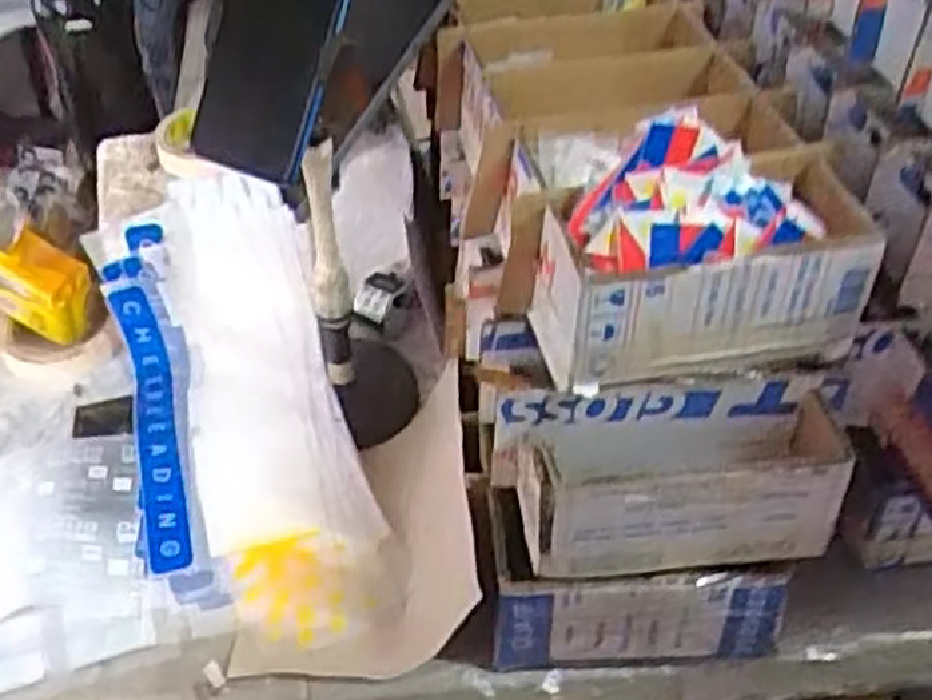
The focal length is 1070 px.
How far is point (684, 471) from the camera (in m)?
0.515
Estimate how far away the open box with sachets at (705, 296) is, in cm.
53.9
